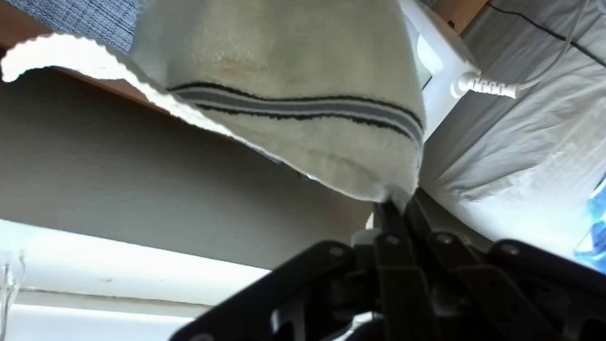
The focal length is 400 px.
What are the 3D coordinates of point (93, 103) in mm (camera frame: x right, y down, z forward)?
(-202, -65, 401)

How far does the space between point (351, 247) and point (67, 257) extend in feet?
1.056

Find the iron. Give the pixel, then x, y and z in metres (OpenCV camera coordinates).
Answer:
(442, 64), at (0.128, -0.097, 0.363)

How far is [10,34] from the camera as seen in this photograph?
1.116 feet

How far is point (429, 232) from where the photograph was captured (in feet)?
0.435

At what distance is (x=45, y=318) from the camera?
39.3cm

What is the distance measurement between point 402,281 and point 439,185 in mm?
669

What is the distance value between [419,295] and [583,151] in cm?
76.3

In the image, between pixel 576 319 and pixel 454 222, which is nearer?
pixel 576 319

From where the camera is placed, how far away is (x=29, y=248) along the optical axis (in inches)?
13.33

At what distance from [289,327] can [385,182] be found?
0.074 metres

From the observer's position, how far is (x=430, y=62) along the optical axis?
372mm

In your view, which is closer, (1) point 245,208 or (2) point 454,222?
(1) point 245,208

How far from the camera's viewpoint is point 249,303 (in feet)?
0.320

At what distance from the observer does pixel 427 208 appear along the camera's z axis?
2.368ft

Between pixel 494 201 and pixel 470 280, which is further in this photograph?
pixel 494 201

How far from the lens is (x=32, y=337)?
399mm

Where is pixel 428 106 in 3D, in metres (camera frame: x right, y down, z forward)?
(0.119, -0.061, 0.374)
